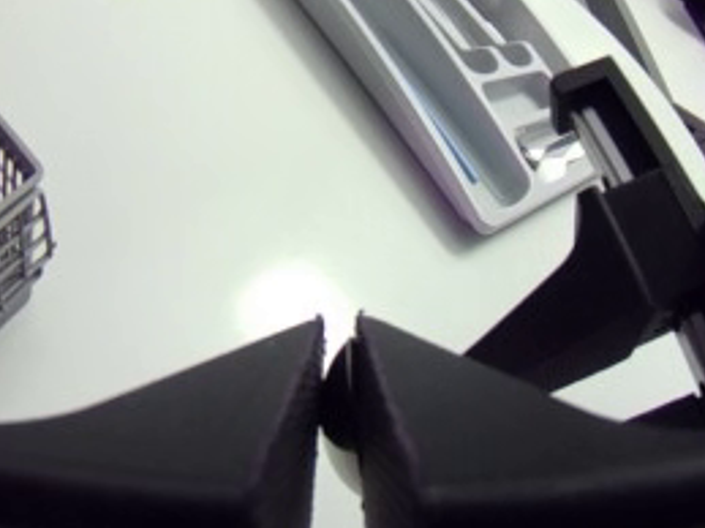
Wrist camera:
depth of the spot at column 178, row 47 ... 44.7 cm.
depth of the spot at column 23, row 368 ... 29.0 cm.
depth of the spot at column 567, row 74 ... 15.2 cm.
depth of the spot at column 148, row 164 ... 38.7 cm.
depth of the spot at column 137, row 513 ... 4.0 cm.
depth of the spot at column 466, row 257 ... 47.4 cm.
